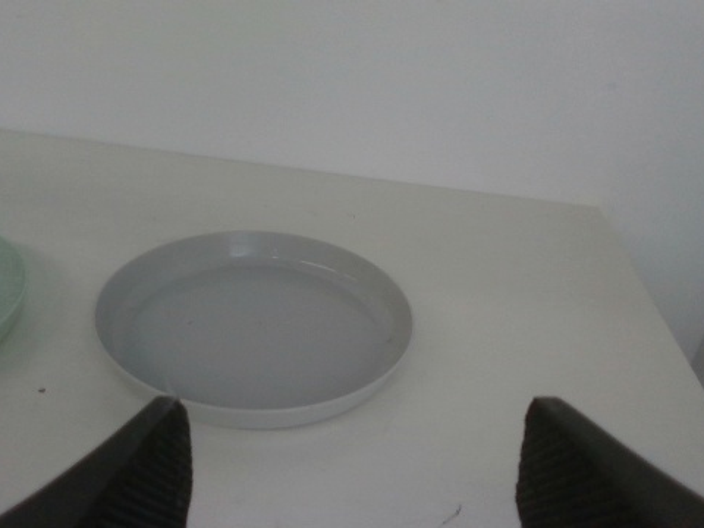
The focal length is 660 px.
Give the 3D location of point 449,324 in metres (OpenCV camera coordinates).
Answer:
(0.064, 0.040, 0.442)

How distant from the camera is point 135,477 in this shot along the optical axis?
87 millimetres

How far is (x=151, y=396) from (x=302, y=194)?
0.288m

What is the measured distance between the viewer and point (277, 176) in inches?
24.42

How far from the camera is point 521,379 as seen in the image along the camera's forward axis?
1.317 ft

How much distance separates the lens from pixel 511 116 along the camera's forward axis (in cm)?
60.6

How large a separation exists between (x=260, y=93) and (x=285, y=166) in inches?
2.89

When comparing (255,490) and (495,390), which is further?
(495,390)

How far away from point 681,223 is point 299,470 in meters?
0.487

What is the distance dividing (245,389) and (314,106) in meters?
0.331

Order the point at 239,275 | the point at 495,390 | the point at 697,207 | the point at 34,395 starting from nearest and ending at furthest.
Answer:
the point at 34,395 → the point at 495,390 → the point at 239,275 → the point at 697,207

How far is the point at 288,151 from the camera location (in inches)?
25.00

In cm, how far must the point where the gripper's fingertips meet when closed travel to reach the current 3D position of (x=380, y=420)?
24.2

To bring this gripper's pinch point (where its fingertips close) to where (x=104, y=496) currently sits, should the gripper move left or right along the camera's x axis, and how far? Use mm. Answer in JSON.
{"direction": "left", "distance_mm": 32}

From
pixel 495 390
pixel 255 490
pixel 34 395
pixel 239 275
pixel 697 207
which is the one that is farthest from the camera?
pixel 697 207

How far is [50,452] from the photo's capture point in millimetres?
308

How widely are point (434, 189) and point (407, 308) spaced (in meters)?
0.243

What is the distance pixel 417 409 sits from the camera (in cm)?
36.5

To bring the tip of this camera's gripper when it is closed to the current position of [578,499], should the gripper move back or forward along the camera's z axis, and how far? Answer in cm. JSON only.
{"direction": "back", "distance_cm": 2.2}

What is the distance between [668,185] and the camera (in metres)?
0.628

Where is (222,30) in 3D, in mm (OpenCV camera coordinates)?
(-115, -207, 585)

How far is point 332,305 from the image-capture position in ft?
1.452

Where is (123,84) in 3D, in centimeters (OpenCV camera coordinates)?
(-21.3, -16.8, 61.5)

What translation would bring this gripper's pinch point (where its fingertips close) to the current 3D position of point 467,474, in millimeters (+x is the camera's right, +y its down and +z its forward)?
(54, 72, 210)

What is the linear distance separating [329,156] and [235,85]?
108 millimetres

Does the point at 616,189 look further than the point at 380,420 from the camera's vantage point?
Yes

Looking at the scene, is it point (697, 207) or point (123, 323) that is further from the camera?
point (697, 207)
